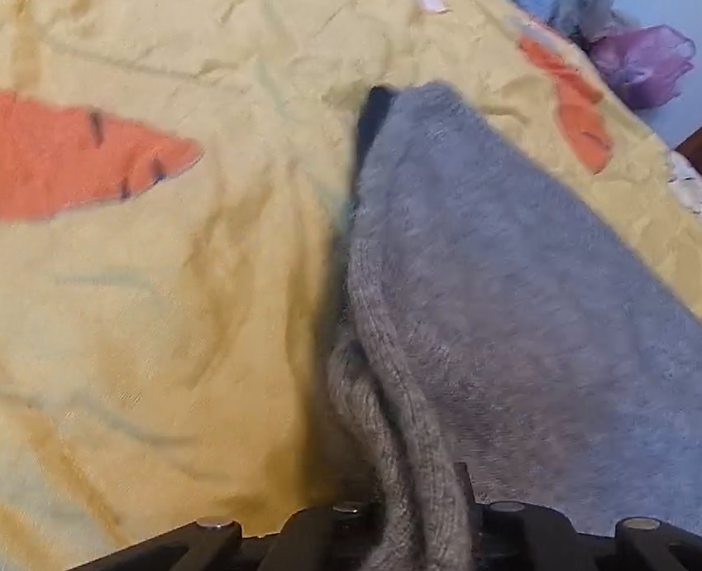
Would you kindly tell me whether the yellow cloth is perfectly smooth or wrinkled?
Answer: The yellow cloth is wrinkled.
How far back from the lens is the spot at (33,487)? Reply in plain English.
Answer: Maybe 0.109 m.
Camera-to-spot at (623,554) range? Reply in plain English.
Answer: Estimated at 0.082 m.
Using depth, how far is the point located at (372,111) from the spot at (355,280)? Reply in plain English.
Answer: roughly 0.103 m
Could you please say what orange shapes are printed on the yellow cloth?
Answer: Carrot-like shapes with dark marks
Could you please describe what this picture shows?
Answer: A piece of soft grey fabric lies on a yellow printed cloth, with the dark fingers of a gripper at the bottom edge.
